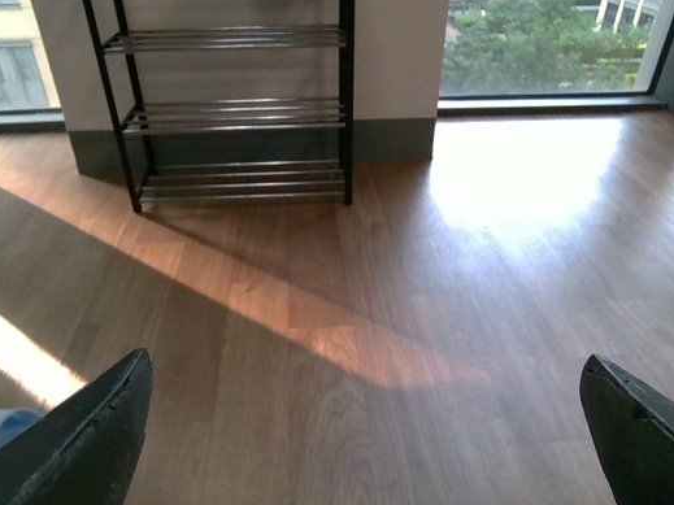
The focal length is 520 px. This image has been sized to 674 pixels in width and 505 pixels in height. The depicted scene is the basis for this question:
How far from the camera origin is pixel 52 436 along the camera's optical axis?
0.071m

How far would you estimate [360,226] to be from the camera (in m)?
1.151

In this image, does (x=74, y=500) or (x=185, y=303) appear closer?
(x=74, y=500)

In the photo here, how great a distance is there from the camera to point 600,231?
3.772ft

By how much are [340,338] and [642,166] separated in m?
1.111

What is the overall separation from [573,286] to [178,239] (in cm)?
79.4

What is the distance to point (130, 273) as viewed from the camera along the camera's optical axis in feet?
3.226

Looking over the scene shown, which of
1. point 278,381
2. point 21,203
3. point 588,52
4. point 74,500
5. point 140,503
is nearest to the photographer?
point 74,500

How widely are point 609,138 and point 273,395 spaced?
1.422 metres

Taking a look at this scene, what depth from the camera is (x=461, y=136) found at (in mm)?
1627

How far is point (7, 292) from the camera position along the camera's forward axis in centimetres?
92.3

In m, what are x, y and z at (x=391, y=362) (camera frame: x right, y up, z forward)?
(0.084, -0.170, 0.801)

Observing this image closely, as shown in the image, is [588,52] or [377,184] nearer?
[377,184]

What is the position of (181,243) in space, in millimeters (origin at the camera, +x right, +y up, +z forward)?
(-327, 19, 1078)

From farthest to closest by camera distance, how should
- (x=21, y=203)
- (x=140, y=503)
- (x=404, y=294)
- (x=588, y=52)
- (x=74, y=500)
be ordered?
(x=588, y=52)
(x=21, y=203)
(x=404, y=294)
(x=140, y=503)
(x=74, y=500)

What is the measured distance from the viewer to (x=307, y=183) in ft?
4.234

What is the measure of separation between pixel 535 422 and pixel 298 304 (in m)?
0.421

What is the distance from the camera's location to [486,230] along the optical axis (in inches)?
45.22

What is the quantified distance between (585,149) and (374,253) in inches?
34.74

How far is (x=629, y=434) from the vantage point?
8.6 cm

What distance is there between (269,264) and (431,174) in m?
0.585

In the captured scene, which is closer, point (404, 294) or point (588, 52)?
point (404, 294)

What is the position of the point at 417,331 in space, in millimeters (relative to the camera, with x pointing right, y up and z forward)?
(133, -131, 862)
